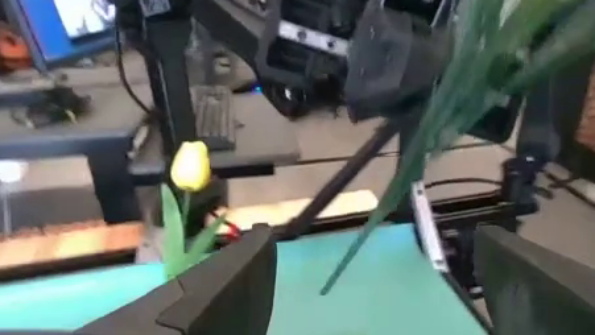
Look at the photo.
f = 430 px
What's the camera's distance to the point at (338, 69)? [cm] Digits only.
28.2

Can you tell how far the point at (261, 186) is from the camera? [cm] Digits only.
96.3

Is the point at (36, 40) nearer than 50 centimetres to the camera or not? True or false?
false

Depth to the point at (124, 302), please. [cm] Digits only.
62.3

Checking: how far is the point at (352, 41) from the point at (302, 268)? [cm] Digits only.
46.4

Next, the distance between the point at (36, 40) and the point at (338, 69). [cm] Digits only.
72.1

